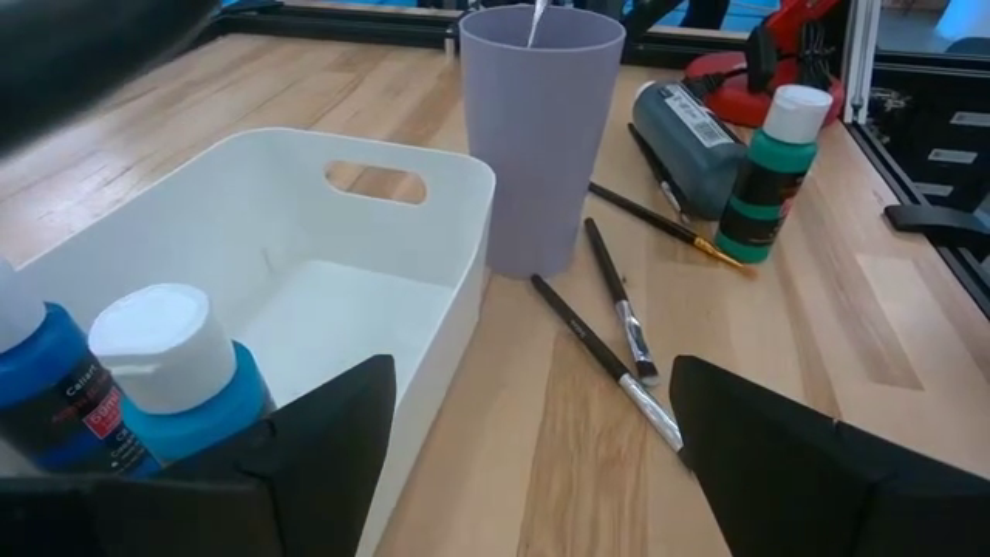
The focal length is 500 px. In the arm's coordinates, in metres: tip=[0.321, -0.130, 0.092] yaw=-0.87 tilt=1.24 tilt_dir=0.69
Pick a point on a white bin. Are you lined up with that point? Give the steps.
White bin: pixel (387, 279)
Going straight down, the gripper lands: below the image
Error right in the image ~ -0.071 m
Error up in the image ~ 0.152 m
Image right, in the arm's axes = (cos(yaw), sin(yaw)) = (cos(-0.87), sin(-0.87)) = (0.645, -0.764)
Image up, in the arm's axes = (-sin(yaw), cos(yaw)) = (0.764, 0.645)
Move = error right * image right + error up * image up = -0.071 * (0.645, -0.764) + 0.152 * (0.764, 0.645) = (0.070, 0.152) m
Target = tip + move = (0.321, -0.130) + (0.070, 0.152) = (0.391, 0.022) m
Distance to move = sqrt(0.070**2 + 0.152**2) = 0.167 m
Lined up (within 0.02 m)? 0.167 >= 0.02, so no
